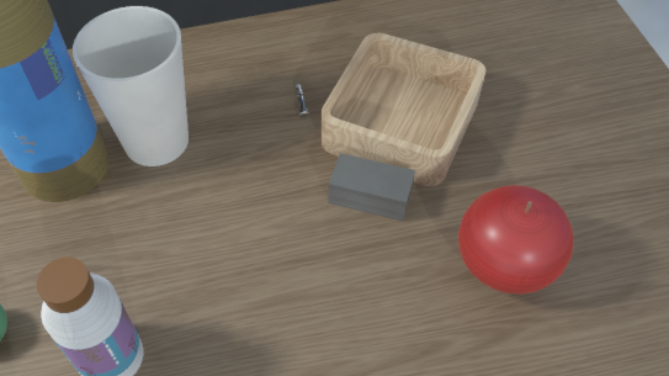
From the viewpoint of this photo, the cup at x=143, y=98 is fifty centimetres away.
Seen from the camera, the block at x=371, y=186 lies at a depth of fifty-four centimetres.
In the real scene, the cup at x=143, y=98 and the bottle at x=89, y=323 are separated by eighteen centimetres, point to point.
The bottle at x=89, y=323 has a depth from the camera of forty centimetres.
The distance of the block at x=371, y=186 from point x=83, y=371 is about twenty-five centimetres.
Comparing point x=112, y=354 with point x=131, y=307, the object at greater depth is point x=131, y=307.
